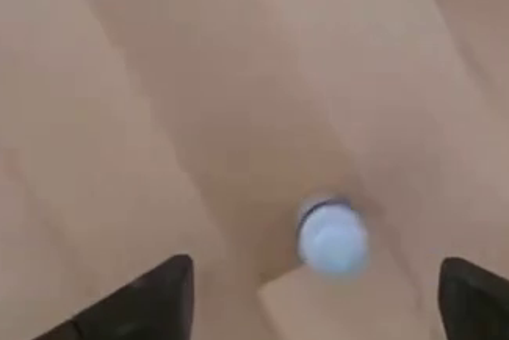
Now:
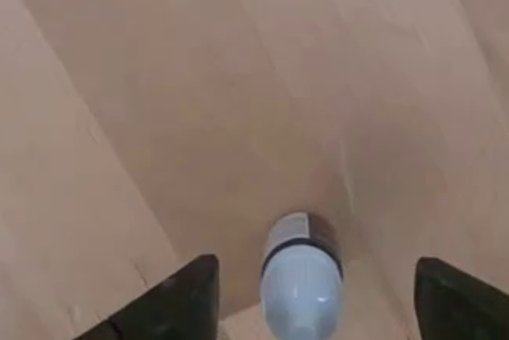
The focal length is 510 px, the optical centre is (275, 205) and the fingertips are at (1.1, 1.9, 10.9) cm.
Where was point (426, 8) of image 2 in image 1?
[420, 28]
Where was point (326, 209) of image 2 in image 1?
[345, 188]
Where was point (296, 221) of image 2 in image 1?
[320, 198]
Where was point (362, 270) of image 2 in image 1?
[378, 241]
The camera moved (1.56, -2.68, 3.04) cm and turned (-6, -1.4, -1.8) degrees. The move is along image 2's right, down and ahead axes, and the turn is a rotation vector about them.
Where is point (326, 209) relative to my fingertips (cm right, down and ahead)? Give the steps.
Same point in image 1: (345, 188)
Lens distortion: small
With the camera's turn undone = (345, 188) rotated by (6, 1.4, 1.8) degrees = (360, 136)
Parallax in y = 136 - 209 = -73 px
Pixels from centre = 136 - 205 = -69 px
Depth = (focal length * move down - pixels from centre * move ahead) / parallax = (510 * (-2.68) - (-69) * 3.04) / (-73) = (-1366.8 - (-209.76)) / (-73) = -1157.04 / (-73) = 15.8 cm
Right of the camera = (x - centre x) * depth / focal length = (326 - 275) * 15.8 / 510 = 1.6 cm
Down from the camera = (y - centre y) * depth / focal length = (209 - 205) * 15.8 / 510 = 0.1 cm
Offset = (right, down, depth) - fingertips = (1.6, 0.1, 15.8) - (1.1, 1.9, 10.9) = (0.5, -1.8, 4.9) cm
Is that point where the fingertips would close? no
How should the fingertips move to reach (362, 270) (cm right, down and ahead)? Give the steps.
Same point in image 1: (378, 241)
Lens distortion: small
With the camera's turn undone = (378, 241) rotated by (6, 1.4, 1.8) degrees = (390, 191)
Parallax in y = 191 - 270 = -79 px
Pixels from centre = 191 - 205 = -14 px
Depth = (focal length * move down - pixels from centre * move ahead) / parallax = (510 * (-2.68) - (-14) * 3.04) / (-79) = (-1366.8 - (-42.56)) / (-79) = -1324.24 / (-79) = 16.8 cm
Right of the camera = (x - centre x) * depth / focal length = (362 - 275) * 16.8 / 510 = 2.9 cm
Down from the camera = (y - centre y) * depth / focal length = (270 - 205) * 16.8 / 510 = 2.1 cm
Offset = (right, down, depth) - fingertips = (2.9, 2.1, 16.8) - (1.1, 1.9, 10.9) = (1.8, 0.2, 5.9) cm
Is that point where the fingertips would close? no
